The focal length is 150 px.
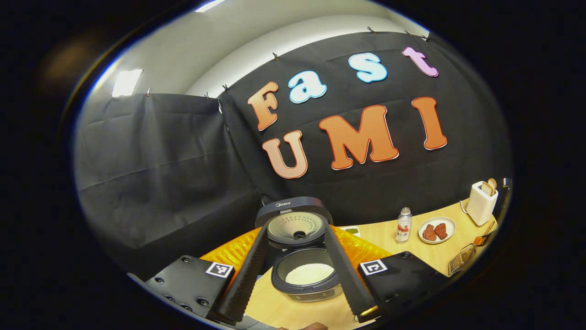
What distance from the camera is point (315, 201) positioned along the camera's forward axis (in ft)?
1.205

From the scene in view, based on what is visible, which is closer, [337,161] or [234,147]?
[337,161]

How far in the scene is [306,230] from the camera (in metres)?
0.440

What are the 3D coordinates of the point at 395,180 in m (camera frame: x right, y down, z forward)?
(0.527, 0.079, 0.623)

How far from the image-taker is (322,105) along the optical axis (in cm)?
71.4

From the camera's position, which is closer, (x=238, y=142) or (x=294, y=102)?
(x=294, y=102)

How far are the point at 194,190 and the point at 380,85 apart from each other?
3.905ft

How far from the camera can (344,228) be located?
0.747m

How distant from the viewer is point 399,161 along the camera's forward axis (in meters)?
0.591

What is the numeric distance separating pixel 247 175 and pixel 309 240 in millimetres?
806

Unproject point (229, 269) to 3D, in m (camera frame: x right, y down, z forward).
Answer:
(-0.039, 0.069, 0.059)

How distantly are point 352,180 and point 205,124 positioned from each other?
43.85 inches

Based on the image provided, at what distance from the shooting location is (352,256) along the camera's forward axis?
0.266ft

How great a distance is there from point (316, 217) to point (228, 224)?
0.661 meters

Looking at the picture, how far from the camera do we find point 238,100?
1.038 metres

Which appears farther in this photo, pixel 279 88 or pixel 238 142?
pixel 238 142

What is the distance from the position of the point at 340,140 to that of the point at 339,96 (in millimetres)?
273

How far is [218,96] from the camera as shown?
1171 millimetres

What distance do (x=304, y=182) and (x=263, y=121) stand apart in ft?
1.777

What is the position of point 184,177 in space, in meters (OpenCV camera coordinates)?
(-0.631, 0.070, 0.663)

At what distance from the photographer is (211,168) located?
85.5cm
